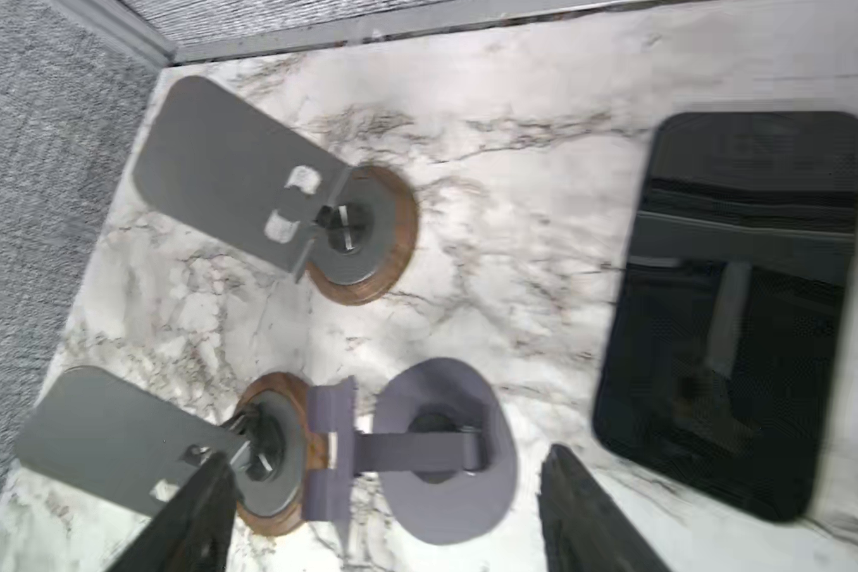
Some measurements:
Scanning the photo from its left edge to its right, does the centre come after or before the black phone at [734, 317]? Before.
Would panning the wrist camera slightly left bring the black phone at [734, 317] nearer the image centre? No.
